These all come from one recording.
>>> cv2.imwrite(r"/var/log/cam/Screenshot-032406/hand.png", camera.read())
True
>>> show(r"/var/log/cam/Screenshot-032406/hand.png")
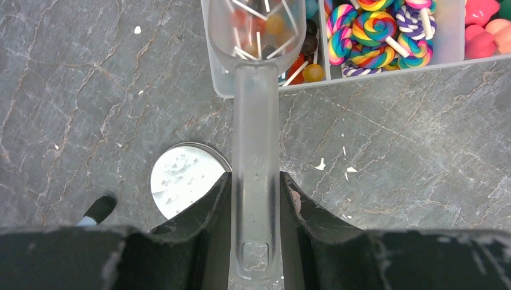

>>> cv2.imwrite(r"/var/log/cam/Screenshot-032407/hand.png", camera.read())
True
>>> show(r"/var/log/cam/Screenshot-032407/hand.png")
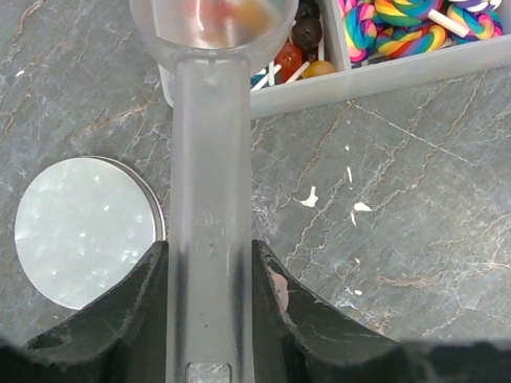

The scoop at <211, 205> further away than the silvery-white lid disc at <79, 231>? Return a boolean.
false

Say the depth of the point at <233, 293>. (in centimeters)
12.8 cm

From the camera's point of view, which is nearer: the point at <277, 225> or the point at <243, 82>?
the point at <243, 82>

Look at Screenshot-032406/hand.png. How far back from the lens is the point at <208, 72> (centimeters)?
22.8 cm

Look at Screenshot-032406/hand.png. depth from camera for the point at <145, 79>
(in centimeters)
24.2 cm

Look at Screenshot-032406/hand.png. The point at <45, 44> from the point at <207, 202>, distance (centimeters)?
27.7 cm

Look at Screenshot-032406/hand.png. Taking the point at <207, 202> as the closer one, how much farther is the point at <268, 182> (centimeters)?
3.0 cm

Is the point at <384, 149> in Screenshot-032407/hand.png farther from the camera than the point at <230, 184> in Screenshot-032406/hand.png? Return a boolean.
true

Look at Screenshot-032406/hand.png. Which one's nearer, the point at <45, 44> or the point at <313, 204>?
the point at <313, 204>

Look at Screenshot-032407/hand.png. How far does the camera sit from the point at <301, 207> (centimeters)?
23.3 cm

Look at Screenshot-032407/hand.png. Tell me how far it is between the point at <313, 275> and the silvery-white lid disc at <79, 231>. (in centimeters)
12.4 cm

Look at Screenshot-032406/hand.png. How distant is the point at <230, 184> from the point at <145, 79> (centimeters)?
16.9 cm

